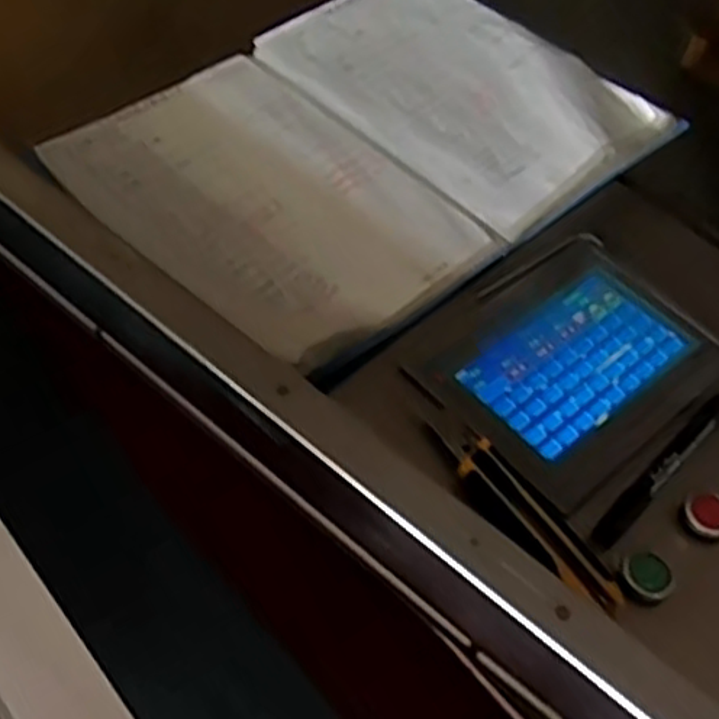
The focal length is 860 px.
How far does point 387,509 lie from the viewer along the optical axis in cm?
41.5

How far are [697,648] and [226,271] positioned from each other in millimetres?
377

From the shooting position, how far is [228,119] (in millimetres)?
700

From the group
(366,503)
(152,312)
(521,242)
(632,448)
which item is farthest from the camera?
(521,242)

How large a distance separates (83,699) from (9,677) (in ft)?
0.124

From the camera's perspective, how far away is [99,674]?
0.444 meters

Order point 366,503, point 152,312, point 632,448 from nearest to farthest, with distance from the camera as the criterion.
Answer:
point 366,503
point 152,312
point 632,448

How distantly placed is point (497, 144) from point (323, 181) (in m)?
0.149

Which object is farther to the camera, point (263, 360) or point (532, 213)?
point (532, 213)

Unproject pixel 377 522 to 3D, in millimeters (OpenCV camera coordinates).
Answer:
(9, 81, 426)

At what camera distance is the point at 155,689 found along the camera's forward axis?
1.468ft

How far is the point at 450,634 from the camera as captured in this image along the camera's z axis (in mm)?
454

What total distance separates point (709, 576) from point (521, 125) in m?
0.384

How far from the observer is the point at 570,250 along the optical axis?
65.1 cm

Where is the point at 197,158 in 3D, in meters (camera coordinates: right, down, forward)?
(-0.128, -0.159, 0.675)

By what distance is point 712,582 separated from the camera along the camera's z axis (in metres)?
0.497

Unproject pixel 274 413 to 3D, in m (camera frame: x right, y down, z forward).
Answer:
(-0.043, 0.028, 0.440)

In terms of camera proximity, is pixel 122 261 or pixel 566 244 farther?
pixel 566 244

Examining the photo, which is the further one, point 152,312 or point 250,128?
point 250,128

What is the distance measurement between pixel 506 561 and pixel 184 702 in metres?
0.183

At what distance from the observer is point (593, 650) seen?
0.383m

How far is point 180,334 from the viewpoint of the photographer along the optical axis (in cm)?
46.4

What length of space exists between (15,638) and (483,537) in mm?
246
